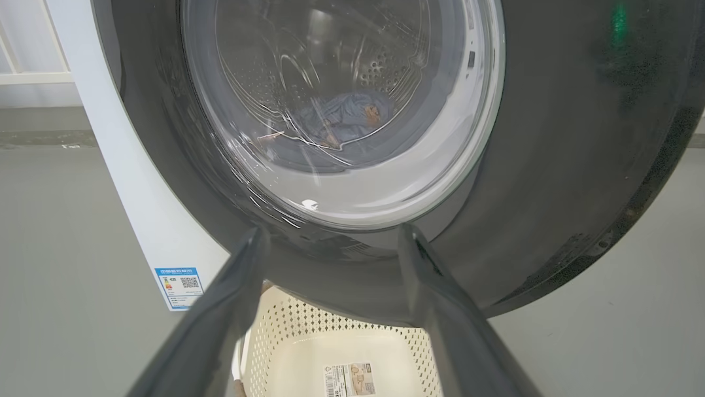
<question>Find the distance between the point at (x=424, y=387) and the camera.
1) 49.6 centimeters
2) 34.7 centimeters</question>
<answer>1</answer>
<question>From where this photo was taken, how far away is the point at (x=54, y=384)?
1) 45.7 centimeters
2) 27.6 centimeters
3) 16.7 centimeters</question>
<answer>1</answer>
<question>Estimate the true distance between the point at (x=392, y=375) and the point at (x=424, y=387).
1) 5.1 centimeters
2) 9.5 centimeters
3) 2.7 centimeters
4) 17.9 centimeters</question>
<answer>1</answer>
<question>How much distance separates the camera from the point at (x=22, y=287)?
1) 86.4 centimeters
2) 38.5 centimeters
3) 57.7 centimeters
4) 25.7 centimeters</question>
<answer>3</answer>
